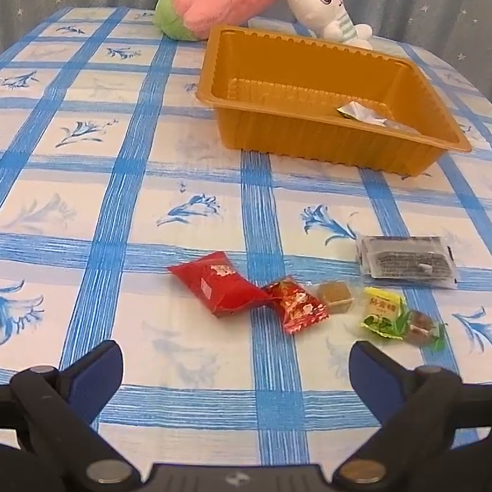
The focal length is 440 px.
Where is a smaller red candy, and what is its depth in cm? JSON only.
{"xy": [298, 307], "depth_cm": 27.1}
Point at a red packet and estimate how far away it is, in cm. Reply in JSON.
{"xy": [217, 284], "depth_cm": 26.2}
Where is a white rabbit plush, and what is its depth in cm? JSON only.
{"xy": [321, 5], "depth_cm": 55.3}
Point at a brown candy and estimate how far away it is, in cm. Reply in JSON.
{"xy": [423, 328], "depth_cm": 27.3}
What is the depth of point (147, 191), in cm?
35.7
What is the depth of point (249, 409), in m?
0.23
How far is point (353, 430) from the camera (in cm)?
23.0
